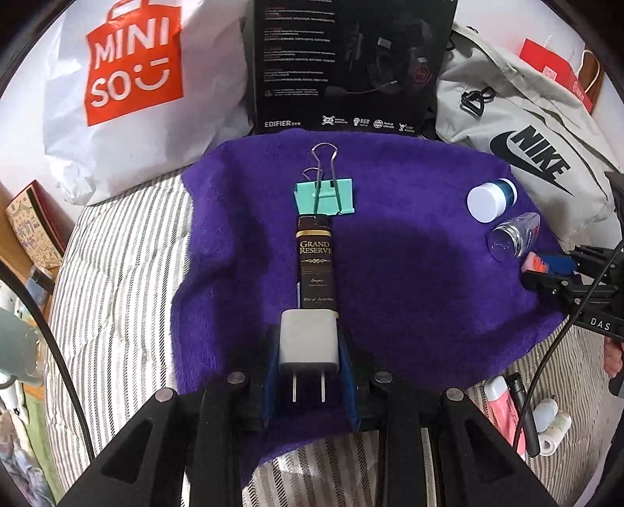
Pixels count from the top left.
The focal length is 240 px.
What distance separates the surface at (180,223) from the camera? -> ~174 mm
What distance separates the surface at (162,338) from the camera? -> ~129 mm
What distance separates the surface at (254,117) from the camera? -> ~220 mm
What distance separates the surface at (209,197) from the camera? -> ~140 mm
What distance separates the surface at (210,332) from the camera? -> ~96 mm
What distance separates the surface at (392,155) from the camera? -> ~199 mm
Could you estimate how far the surface at (266,243) is from the camera? -> ~159 mm
